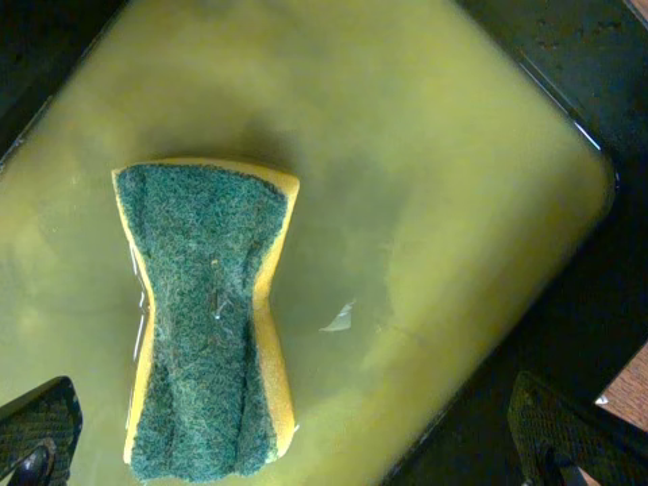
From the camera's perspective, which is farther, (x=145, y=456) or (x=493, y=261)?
(x=493, y=261)

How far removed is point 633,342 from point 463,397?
2.33 inches

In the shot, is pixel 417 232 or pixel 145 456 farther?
pixel 417 232

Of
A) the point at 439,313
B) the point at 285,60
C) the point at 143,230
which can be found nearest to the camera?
the point at 143,230

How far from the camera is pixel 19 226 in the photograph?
5.14 inches

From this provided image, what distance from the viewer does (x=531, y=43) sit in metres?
0.15

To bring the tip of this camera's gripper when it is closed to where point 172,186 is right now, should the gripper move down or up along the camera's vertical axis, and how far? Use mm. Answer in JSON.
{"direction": "up", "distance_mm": 48}

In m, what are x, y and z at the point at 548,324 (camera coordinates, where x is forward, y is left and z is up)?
(0.160, -0.080, -0.029)

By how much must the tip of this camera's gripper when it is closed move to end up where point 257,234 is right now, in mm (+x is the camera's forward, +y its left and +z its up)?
(25, 12, 36)

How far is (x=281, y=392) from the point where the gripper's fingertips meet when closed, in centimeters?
4.3

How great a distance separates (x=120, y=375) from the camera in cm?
14.4

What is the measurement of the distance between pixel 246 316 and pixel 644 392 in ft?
0.59

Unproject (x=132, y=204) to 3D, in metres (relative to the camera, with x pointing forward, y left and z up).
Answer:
(0.113, 0.050, 0.010)

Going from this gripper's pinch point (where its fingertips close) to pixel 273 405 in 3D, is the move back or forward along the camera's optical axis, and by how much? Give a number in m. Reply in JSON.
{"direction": "forward", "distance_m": 0.036}

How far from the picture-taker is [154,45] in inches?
5.18

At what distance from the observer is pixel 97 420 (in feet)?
0.47

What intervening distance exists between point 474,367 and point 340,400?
0.05 meters

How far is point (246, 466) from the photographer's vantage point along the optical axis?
127mm

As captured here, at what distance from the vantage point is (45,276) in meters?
0.13

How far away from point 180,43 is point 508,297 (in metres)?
0.14

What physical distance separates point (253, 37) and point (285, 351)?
105 millimetres

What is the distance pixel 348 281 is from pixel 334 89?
6.5 cm

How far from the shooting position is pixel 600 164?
0.549ft

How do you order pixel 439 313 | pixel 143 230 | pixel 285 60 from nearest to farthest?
pixel 143 230
pixel 285 60
pixel 439 313

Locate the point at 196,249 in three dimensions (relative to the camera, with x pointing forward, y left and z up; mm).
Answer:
(116, 34, -2)

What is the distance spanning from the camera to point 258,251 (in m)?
0.12

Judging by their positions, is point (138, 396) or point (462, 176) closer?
point (138, 396)
